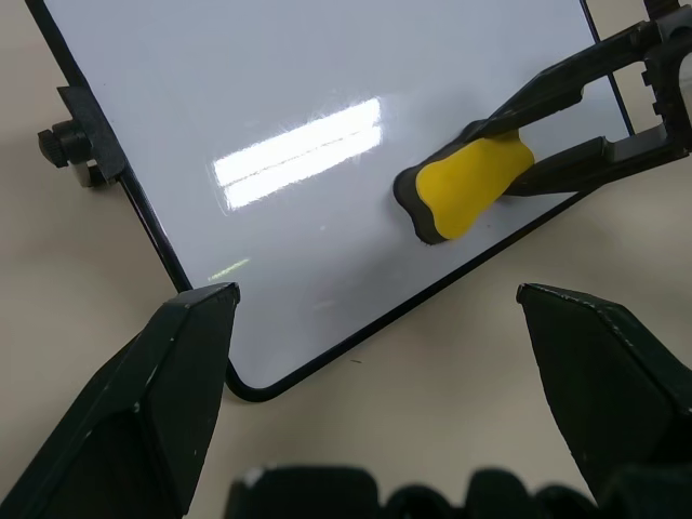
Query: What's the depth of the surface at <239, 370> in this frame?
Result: 6.1 in
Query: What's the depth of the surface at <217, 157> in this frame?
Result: 6.2 in
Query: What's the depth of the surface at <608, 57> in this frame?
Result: 6.2 in
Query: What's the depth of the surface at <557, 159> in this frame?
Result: 7.0 in
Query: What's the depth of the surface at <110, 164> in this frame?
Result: 5.5 in
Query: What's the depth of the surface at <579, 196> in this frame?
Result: 9.2 in
